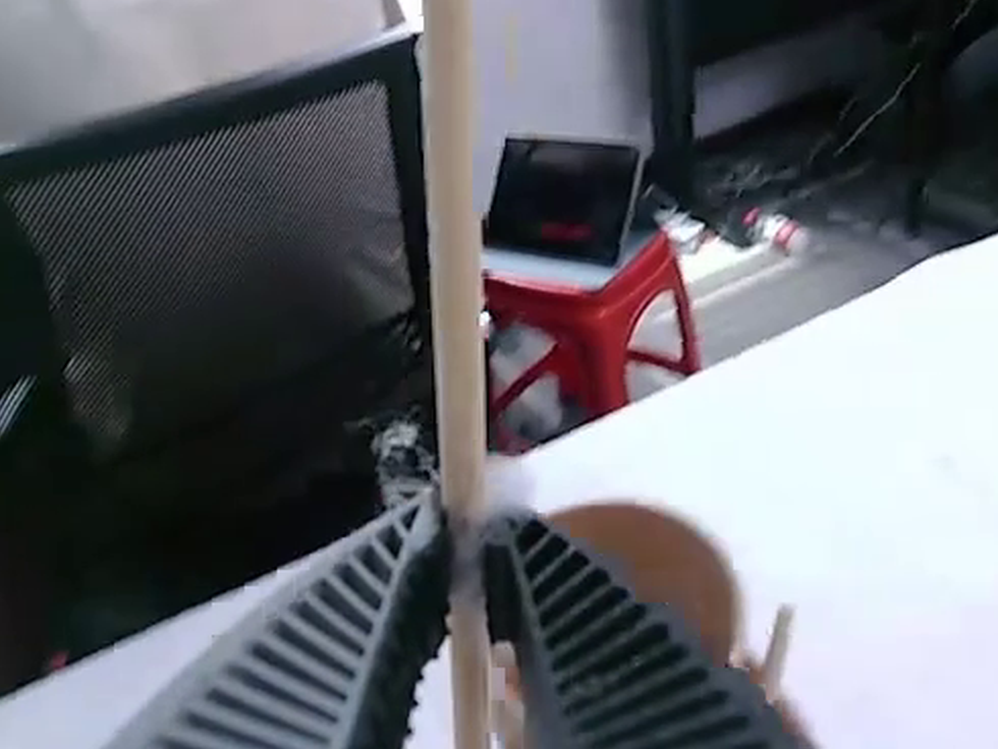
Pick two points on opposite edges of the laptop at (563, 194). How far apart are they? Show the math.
Real size ≈ 17.4 cm
Edges: (554, 257), (572, 140)
Size in the image = √((572 - 554)² + (257 - 140)²) = 118 px
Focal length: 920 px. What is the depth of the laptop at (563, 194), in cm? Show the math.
Depth = focal length × real size / size in the image = 920 × 17.4 / 118 = 135.7 cm
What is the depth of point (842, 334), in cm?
62.4
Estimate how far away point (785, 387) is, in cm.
58.9
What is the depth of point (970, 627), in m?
0.426
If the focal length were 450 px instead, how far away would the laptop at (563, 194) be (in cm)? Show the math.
Depth = focal length × real size / size in the image = 450 × 17.4 / 118 = 66.4 cm
